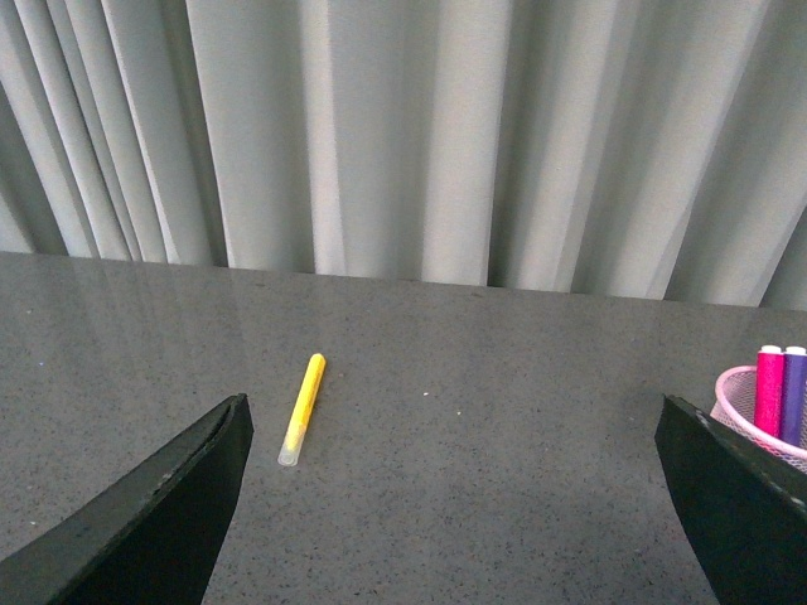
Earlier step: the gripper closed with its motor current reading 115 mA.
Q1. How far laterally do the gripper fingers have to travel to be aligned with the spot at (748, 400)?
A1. Right 26.3 cm.

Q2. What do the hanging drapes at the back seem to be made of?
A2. Fabric, by the look of it.

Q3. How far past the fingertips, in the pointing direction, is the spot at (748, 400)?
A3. 22.7 cm.

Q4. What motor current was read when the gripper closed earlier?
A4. 115 mA

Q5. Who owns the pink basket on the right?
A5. Can't tell from the photo.

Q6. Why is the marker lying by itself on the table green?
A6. The marker lying by itself is actually yellow, not green.

